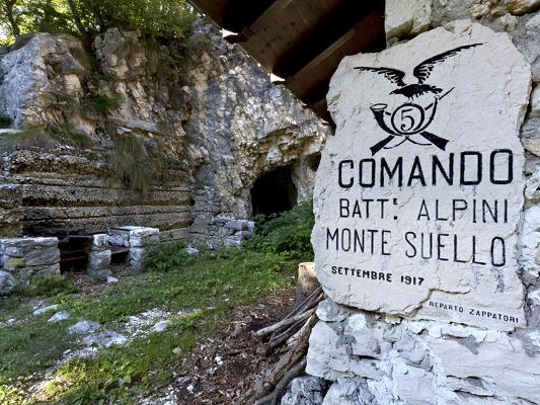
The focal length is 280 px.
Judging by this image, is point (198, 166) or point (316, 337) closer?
point (316, 337)

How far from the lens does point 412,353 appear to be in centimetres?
154

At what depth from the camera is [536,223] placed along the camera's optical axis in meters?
1.30

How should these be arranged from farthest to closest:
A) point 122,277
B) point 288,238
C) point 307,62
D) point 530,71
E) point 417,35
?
point 288,238, point 122,277, point 307,62, point 417,35, point 530,71

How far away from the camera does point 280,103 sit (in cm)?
1014

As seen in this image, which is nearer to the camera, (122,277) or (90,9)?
(122,277)

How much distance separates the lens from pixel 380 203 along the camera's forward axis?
1.65m

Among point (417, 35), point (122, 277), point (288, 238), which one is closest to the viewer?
point (417, 35)

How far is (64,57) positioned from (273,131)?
6.59 m

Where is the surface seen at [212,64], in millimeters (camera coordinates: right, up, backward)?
(-2232, 5343, -10973)

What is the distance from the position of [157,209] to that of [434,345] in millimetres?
8720

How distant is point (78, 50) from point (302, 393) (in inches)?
420

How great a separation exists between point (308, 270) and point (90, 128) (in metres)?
8.15

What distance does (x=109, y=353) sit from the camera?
9.20 feet

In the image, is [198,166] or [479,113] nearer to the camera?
[479,113]

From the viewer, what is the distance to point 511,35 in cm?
137

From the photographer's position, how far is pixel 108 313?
379 cm

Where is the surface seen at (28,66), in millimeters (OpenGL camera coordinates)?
(-6486, 3665, -7560)

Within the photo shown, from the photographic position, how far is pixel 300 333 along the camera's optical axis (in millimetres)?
2683

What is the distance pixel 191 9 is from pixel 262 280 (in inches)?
478

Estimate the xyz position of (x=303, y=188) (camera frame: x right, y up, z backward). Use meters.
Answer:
(1.32, 0.54, -11.32)

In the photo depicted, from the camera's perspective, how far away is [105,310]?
3839 millimetres

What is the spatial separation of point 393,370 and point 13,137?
8.39 m
